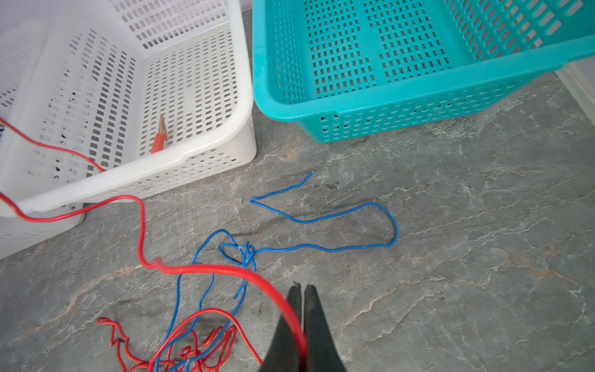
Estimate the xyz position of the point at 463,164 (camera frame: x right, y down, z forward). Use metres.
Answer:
(0.168, -0.013, 0.216)

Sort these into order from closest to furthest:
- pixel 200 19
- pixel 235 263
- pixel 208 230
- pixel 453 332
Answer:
pixel 453 332
pixel 235 263
pixel 208 230
pixel 200 19

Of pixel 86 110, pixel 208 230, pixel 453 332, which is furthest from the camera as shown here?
pixel 86 110

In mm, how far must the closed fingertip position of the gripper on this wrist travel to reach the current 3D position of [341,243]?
128

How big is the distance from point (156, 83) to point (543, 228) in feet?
1.744

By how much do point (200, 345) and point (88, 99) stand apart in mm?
332

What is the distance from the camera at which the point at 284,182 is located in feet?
0.825

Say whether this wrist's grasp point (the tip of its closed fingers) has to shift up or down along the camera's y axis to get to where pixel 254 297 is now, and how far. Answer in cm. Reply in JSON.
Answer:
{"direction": "down", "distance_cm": 6.3}

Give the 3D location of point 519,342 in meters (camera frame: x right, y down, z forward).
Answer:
(0.170, 0.120, 0.162)

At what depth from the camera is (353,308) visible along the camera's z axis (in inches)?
7.60

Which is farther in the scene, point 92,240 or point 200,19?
point 200,19

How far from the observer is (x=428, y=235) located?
200mm

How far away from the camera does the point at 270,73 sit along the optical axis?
0.179 metres

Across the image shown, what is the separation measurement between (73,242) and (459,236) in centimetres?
47.3

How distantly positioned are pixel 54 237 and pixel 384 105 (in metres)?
0.456

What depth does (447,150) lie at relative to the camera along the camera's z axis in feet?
0.735

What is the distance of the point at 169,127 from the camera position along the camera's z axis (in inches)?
12.46

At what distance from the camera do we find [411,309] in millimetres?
183

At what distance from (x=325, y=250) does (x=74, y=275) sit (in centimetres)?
32.6

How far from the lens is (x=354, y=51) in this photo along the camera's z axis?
29.5 centimetres

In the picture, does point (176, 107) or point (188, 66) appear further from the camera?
point (188, 66)

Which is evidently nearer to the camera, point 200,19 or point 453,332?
point 453,332

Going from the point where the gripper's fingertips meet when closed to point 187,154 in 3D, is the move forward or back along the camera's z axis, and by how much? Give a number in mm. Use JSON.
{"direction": "forward", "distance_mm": 67}

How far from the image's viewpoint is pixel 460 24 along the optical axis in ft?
0.831

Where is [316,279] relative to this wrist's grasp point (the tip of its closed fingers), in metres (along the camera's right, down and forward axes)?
(0.017, 0.043, 0.113)

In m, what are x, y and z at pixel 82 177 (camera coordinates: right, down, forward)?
(-0.262, -0.001, 0.250)

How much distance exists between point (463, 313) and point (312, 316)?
178 mm
